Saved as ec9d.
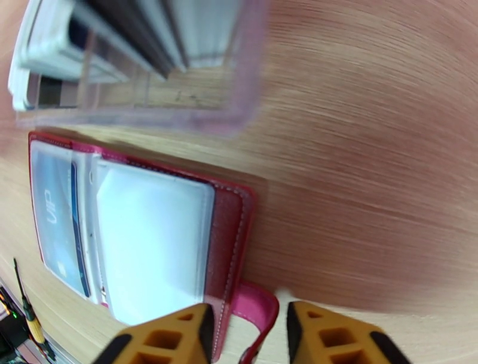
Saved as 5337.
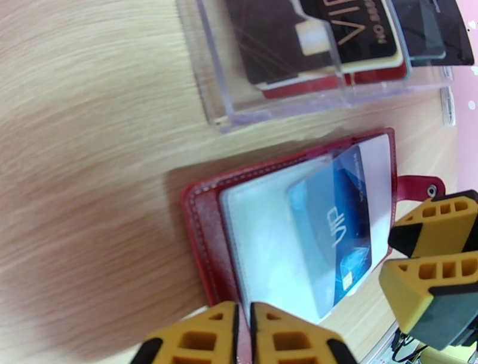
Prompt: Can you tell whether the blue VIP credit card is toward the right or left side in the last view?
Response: right

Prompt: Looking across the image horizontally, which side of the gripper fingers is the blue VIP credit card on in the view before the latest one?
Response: left

